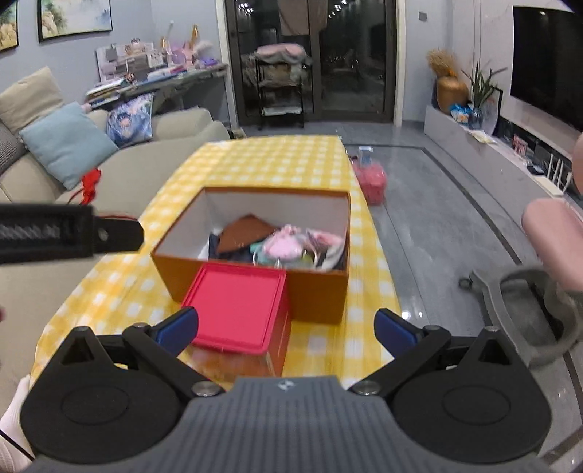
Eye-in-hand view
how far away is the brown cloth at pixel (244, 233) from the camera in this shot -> The depth is 20.2 in.
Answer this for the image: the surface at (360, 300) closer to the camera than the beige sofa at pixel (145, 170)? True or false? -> True
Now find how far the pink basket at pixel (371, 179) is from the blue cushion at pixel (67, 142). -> 57.9 in or so.
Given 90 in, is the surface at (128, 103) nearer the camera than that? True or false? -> True
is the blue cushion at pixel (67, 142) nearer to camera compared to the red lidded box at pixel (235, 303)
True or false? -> False
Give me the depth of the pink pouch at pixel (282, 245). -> Around 17.4 in.
